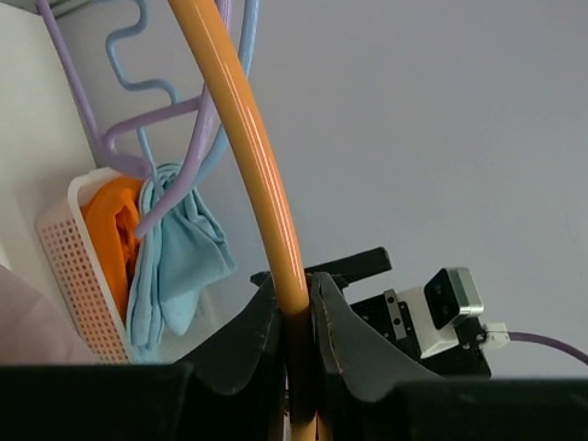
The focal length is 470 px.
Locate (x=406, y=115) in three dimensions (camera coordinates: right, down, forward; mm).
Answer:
(180, -169, 756)

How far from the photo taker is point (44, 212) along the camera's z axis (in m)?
0.689

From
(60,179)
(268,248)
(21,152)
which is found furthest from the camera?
(60,179)

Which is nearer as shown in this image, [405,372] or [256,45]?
[405,372]

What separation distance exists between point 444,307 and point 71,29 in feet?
2.696

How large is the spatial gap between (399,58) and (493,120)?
176 mm

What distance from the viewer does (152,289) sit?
0.648 meters

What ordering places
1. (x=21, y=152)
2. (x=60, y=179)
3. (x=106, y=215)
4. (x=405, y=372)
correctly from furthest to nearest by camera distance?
(x=60, y=179) > (x=21, y=152) > (x=106, y=215) > (x=405, y=372)

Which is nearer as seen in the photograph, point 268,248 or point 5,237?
point 268,248

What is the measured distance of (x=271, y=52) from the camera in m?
0.788

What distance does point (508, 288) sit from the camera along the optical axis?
0.772m

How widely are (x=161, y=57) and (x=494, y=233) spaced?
0.644 meters

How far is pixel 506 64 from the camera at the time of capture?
27.93 inches

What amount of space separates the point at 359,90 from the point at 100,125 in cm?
48.3

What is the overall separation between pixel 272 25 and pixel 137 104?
0.285 meters

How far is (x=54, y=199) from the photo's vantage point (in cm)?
71.7

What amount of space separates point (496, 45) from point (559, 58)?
0.092 metres

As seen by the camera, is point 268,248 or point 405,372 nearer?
point 405,372

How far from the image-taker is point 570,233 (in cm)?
73.6

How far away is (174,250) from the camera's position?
0.676m

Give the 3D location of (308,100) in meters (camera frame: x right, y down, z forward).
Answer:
(0.024, -0.200, 0.788)

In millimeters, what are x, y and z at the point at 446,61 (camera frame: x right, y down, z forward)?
(236, -248, 728)

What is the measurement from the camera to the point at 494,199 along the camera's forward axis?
29.53 inches
